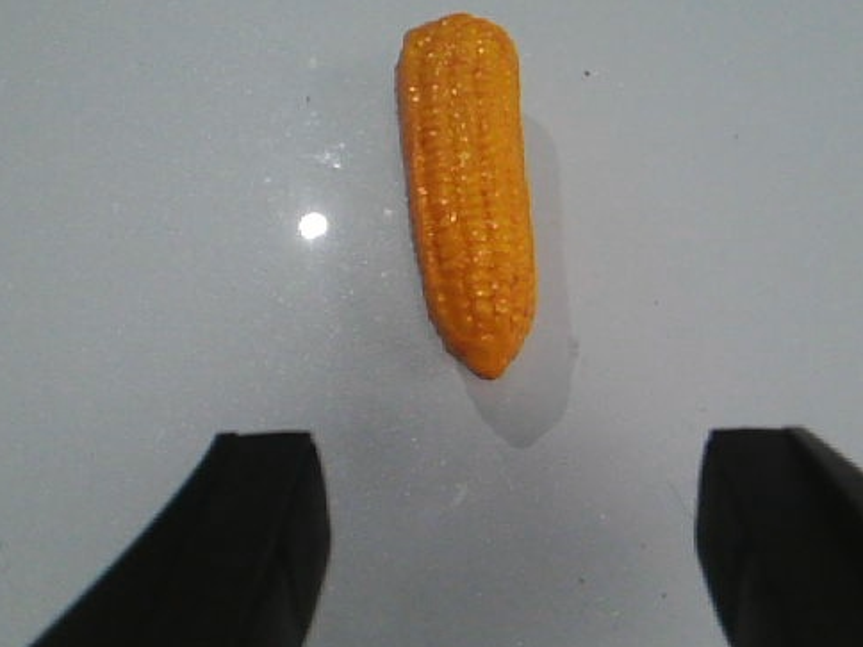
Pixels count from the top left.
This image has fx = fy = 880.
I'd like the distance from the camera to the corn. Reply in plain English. The camera depth at the corn is 30.2 cm.
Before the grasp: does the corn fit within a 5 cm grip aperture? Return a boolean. True
